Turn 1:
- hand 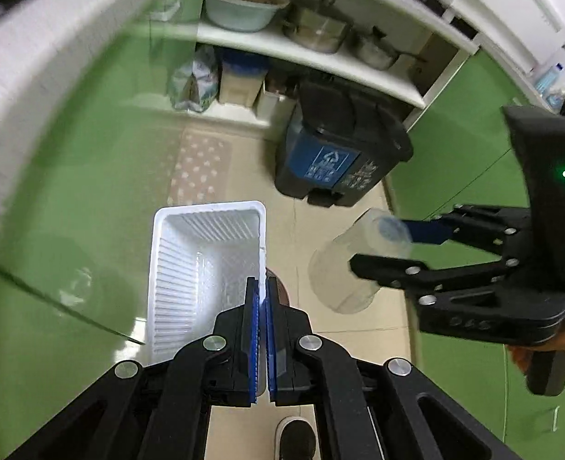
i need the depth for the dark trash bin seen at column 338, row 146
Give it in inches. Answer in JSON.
{"result_in": 31.5}

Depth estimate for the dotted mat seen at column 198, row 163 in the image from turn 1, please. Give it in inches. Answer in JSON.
{"result_in": 39.6}

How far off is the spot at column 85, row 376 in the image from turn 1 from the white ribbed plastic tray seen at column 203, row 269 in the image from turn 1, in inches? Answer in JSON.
{"result_in": 7.8}

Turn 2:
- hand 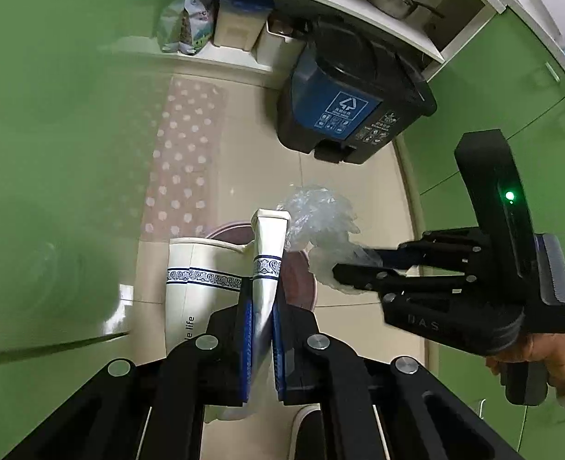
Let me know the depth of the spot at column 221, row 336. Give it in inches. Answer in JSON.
{"result_in": 3.4}

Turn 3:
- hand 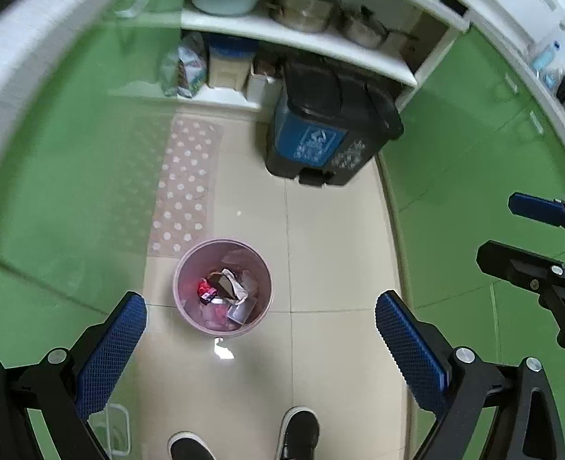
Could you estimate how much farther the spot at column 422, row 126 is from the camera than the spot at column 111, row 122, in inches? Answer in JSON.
{"result_in": 24.2}

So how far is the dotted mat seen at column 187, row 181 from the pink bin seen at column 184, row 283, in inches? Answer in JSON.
{"result_in": 18.0}

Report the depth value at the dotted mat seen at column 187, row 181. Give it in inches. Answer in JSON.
{"result_in": 37.2}

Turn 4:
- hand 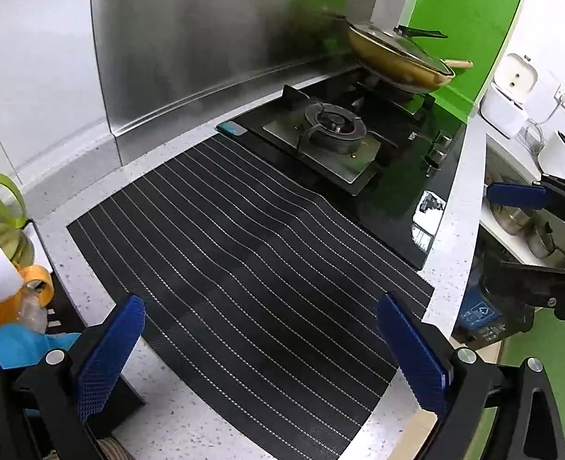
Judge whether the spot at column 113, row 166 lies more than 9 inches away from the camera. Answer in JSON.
{"result": true}

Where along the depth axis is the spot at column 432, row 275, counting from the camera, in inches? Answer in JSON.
{"result_in": 15.0}

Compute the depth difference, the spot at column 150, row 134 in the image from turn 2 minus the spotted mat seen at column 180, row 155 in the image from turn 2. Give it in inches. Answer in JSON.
{"result_in": -6.5}

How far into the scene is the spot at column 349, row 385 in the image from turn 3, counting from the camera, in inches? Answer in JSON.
{"result_in": 32.9}

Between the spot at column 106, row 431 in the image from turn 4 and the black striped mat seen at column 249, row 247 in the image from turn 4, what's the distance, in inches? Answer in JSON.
{"result_in": 10.8}

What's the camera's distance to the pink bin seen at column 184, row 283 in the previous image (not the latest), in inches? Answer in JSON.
{"result_in": 24.1}

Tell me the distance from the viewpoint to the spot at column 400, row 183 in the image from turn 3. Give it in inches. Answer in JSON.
{"result_in": 43.0}

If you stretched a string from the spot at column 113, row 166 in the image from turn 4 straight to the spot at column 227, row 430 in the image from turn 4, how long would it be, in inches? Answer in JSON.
{"result_in": 15.3}

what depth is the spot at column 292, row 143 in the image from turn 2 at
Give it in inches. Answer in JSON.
{"result_in": 34.8}

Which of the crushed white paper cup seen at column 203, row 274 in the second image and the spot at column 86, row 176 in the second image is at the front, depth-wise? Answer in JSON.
{"result": "crushed white paper cup seen at column 203, row 274 in the second image"}

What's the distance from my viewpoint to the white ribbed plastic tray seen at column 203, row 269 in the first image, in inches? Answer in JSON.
{"result_in": 5.9}

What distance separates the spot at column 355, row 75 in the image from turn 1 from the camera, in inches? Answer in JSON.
{"result_in": 34.5}

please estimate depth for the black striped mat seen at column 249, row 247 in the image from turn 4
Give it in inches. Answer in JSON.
{"result_in": 13.7}

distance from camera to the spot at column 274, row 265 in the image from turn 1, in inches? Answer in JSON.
{"result_in": 36.7}

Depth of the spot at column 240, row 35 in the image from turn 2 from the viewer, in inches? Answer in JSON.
{"result_in": 31.1}

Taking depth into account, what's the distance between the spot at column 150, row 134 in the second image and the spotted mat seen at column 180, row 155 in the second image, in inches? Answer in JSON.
{"result_in": 6.6}

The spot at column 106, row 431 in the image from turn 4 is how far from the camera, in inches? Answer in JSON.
{"result_in": 7.2}

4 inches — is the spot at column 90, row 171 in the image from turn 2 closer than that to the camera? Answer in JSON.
{"result": false}

